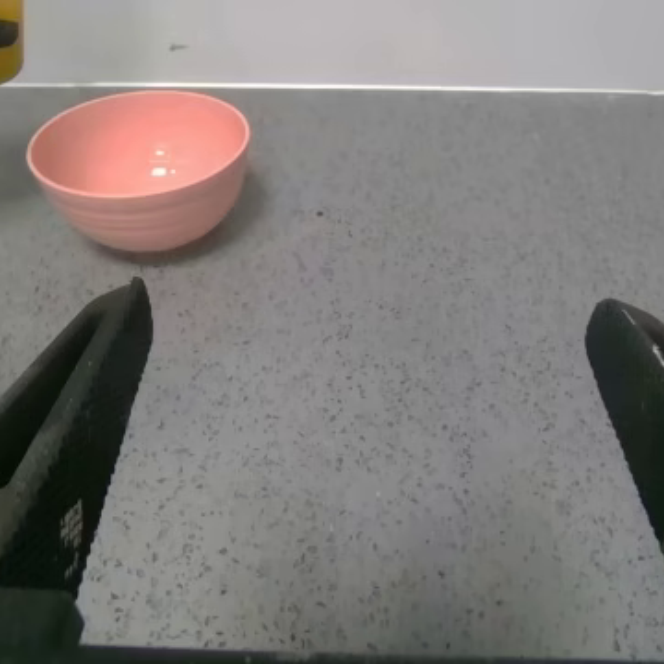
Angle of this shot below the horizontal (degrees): 45 deg
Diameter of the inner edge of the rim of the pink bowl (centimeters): 13.0 centimetres
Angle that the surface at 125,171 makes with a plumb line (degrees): 40 deg
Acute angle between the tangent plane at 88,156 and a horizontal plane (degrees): 65 deg
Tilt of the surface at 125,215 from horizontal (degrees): 77 deg
